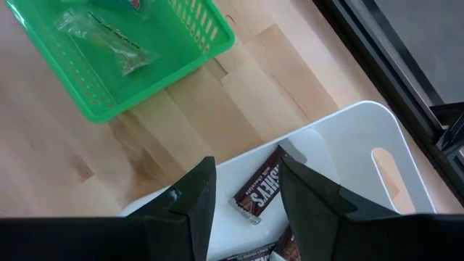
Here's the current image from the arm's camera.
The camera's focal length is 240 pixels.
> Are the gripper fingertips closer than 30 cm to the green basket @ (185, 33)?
yes
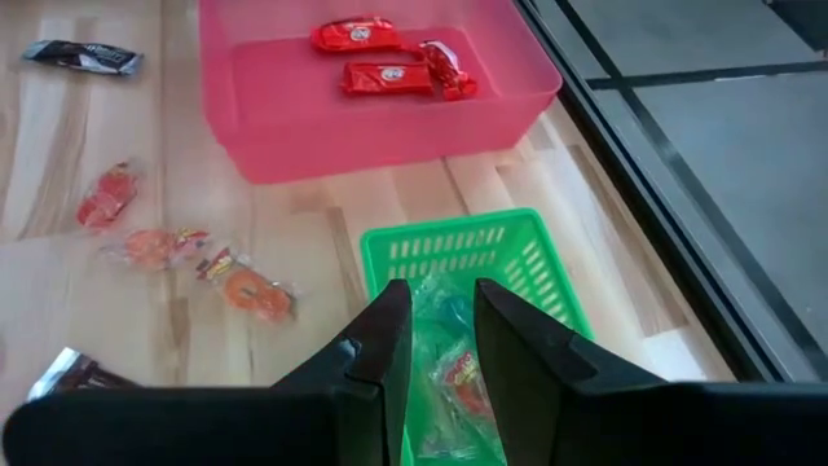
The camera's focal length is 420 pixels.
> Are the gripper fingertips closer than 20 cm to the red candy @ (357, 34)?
no
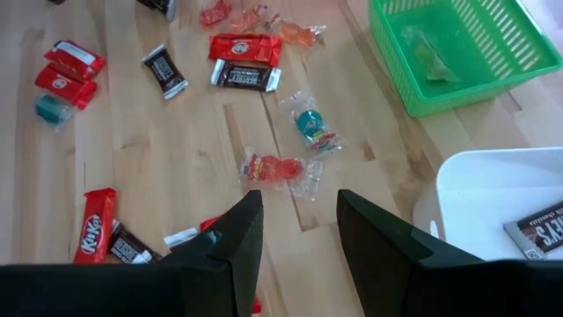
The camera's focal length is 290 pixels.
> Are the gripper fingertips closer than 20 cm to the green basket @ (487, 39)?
no
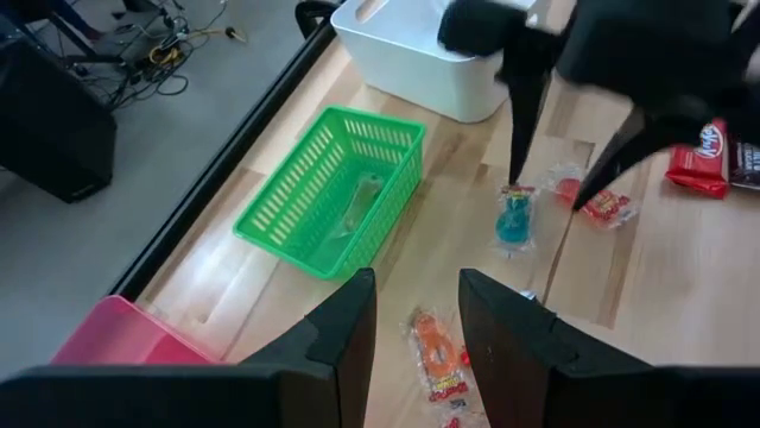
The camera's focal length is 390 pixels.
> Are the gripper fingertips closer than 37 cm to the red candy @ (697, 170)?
yes
